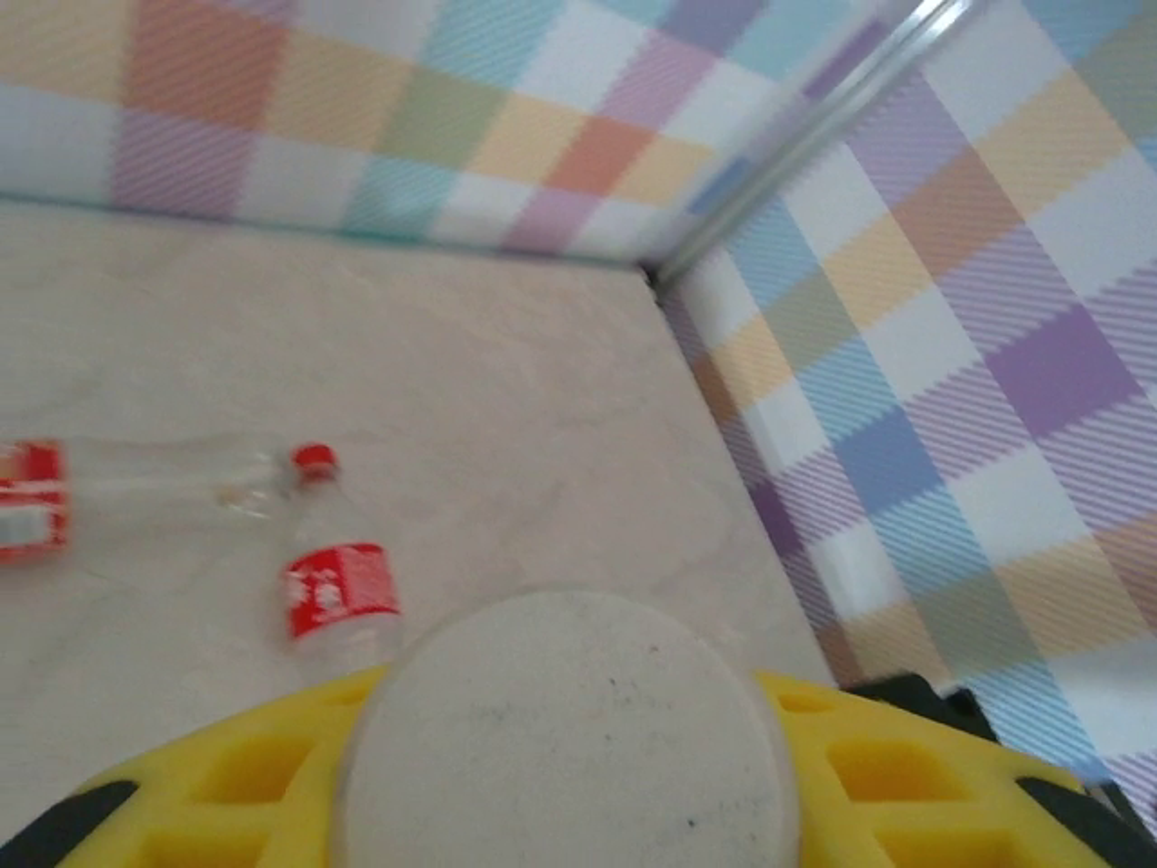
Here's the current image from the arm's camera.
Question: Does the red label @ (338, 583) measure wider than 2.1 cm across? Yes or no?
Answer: yes

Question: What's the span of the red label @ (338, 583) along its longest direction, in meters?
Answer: 0.060 m

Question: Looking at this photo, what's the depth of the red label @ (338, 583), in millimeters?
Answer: 411 mm

